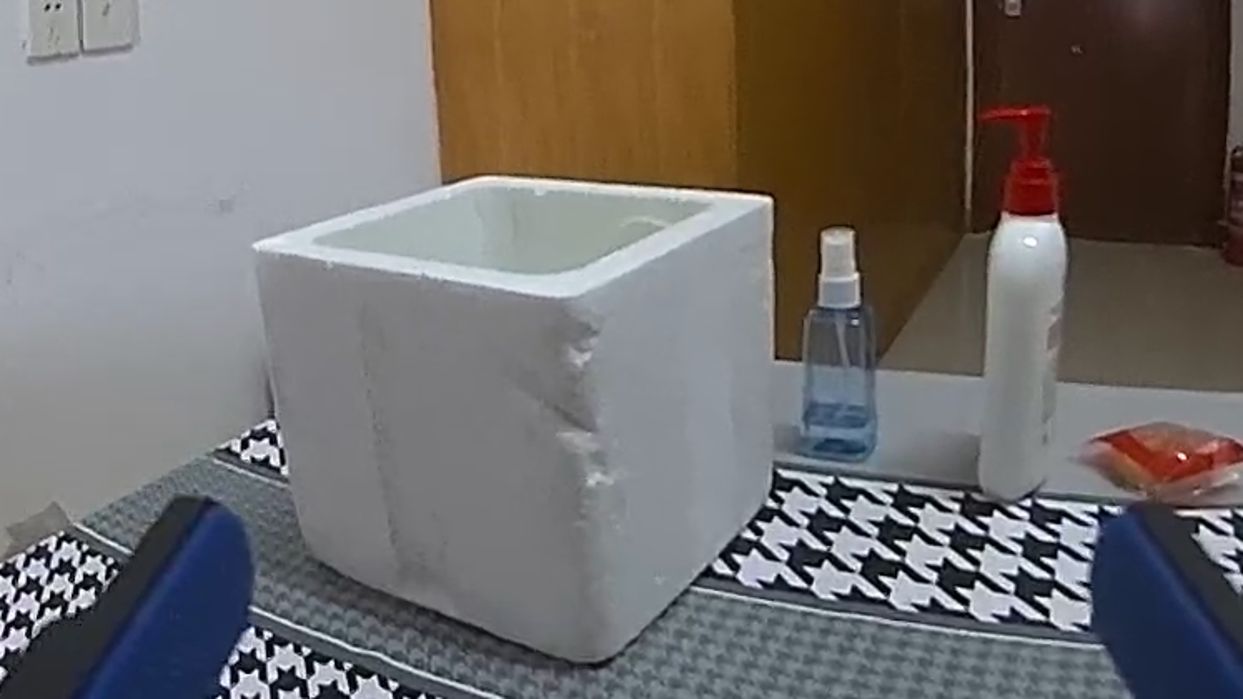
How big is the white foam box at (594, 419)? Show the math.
True size ~ 23.2 cm
Opposite edges: (278, 419), (771, 419)
Apparent size = 771 - 278 = 493 px
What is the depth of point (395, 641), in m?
0.400
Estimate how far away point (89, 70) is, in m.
1.162
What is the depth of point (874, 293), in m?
2.562
